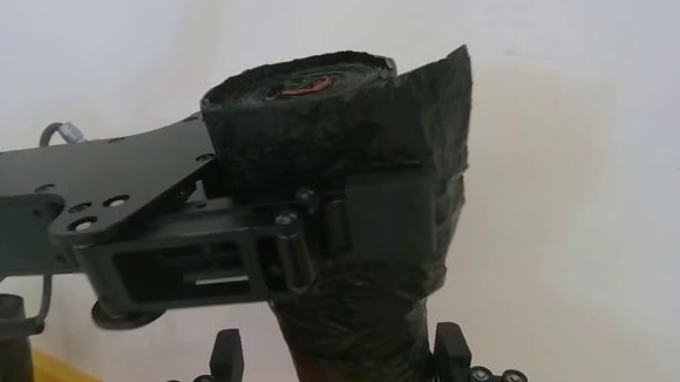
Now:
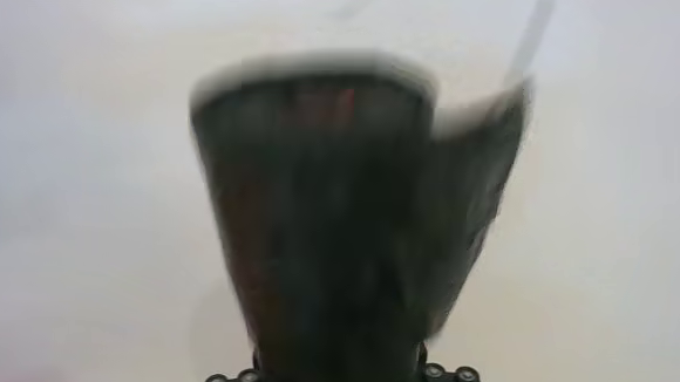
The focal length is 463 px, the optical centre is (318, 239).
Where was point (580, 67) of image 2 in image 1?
out of view
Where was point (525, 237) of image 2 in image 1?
out of view
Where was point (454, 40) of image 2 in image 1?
out of view
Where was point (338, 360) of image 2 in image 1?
moved
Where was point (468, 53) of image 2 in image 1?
out of view
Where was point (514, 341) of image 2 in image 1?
out of view
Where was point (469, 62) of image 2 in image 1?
out of view
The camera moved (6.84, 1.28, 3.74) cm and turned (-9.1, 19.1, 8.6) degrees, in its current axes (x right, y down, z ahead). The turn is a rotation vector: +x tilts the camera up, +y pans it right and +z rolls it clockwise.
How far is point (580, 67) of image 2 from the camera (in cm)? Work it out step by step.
In image 1: out of view, so can't triangulate
Estimated depth ~ 19.1 cm
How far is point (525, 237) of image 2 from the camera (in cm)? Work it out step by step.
In image 1: out of view, so can't triangulate
Estimated depth ~ 22.5 cm
